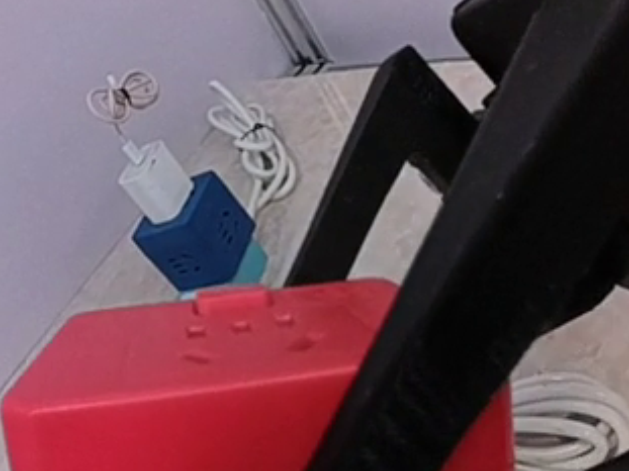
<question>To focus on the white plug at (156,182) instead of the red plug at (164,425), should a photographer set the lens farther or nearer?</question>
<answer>farther</answer>
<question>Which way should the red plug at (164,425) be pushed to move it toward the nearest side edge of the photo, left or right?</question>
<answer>left</answer>
